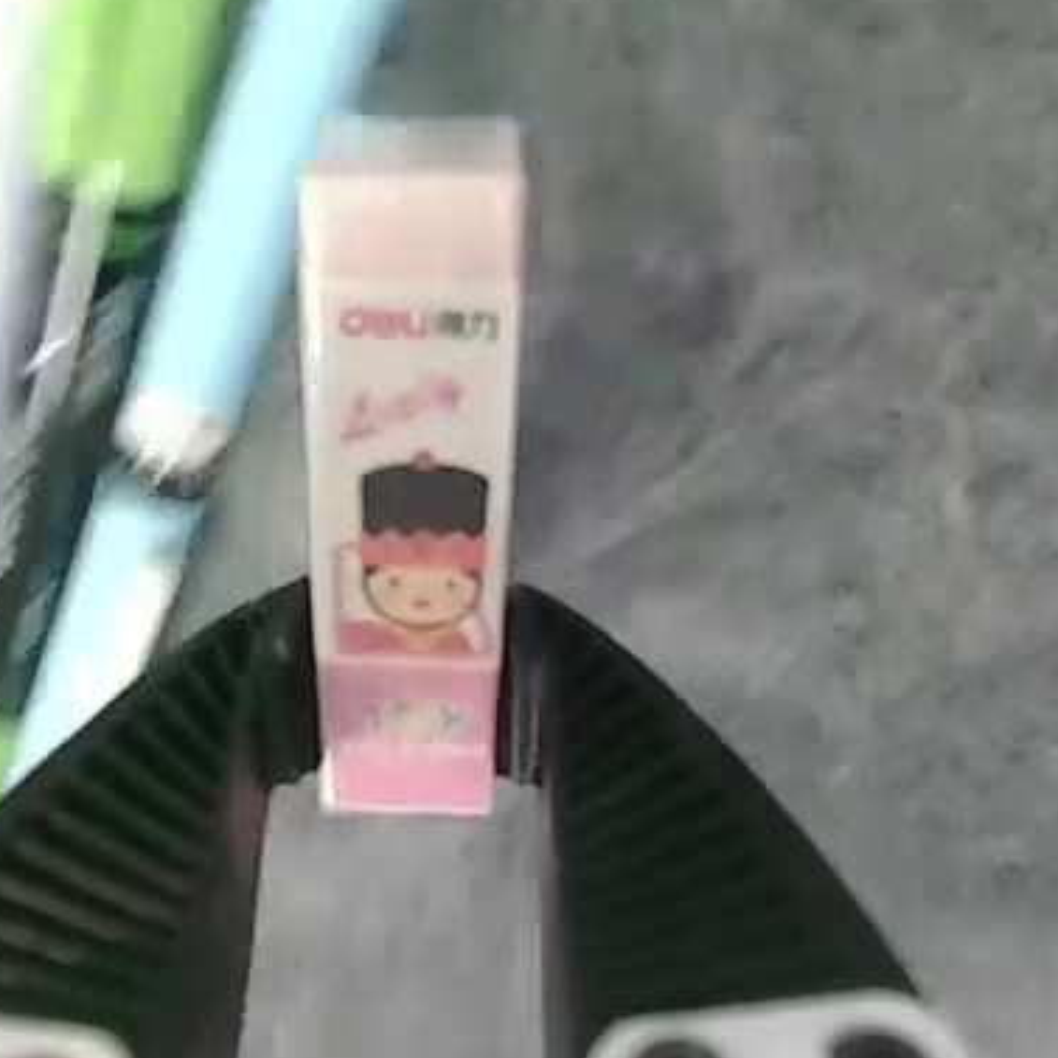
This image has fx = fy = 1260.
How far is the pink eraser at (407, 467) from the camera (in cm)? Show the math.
Physical size ≈ 1.7 cm
Edge pixels: (307, 467), (512, 467)
Size in the image = 512 - 307 = 205 px
Distance = focal length * physical size / size in the image = 1260 * 1.7 / 205 = 10.4 cm
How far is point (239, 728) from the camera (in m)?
0.107
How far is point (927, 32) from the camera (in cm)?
13.3
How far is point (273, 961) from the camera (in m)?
0.188
